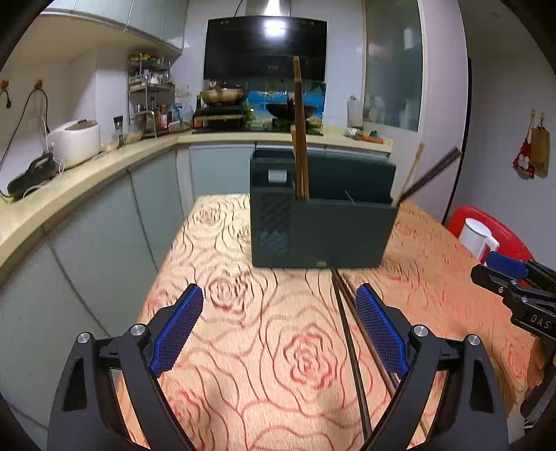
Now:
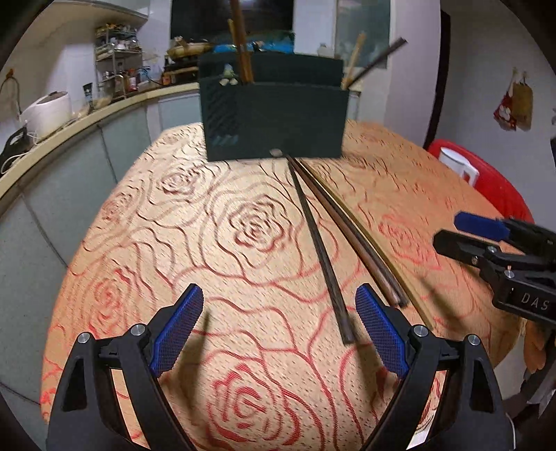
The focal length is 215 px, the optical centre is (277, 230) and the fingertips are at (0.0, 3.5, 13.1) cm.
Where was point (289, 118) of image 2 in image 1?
[339, 235]
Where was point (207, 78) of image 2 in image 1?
[262, 189]
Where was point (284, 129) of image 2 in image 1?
[331, 243]
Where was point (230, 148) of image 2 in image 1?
[278, 258]
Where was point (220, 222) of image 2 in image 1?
[276, 356]
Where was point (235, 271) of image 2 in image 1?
[293, 406]
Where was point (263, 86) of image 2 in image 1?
[318, 204]
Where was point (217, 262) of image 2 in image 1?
[277, 398]
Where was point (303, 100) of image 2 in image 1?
[355, 219]
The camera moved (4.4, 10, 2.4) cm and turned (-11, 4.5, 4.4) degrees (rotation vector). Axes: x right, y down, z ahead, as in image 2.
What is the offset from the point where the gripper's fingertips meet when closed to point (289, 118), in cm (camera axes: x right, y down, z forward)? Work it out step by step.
Same point in image 1: (339, 235)
Lens distortion: too large to triangulate
Estimated depth: about 26.5 cm
Right of the camera: about 1.7 cm
Down from the camera: about -15.3 cm
From the fingertips = (right, down, depth) - fingertips = (1.7, -15.3, 26.5) - (0.0, 3.5, 13.1) = (1.7, -18.8, 13.4) cm
Between the fingers? no
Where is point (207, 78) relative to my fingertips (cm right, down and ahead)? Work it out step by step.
Same point in image 1: (262, 189)
Lens distortion: too large to triangulate
Estimated depth: about 21.3 cm
Right of the camera: about -8.9 cm
Down from the camera: about -19.4 cm
From the fingertips = (right, down, depth) - fingertips = (-8.9, -19.4, 21.3) - (0.0, 3.5, 13.1) = (-8.9, -22.9, 8.2) cm
Between the fingers? no
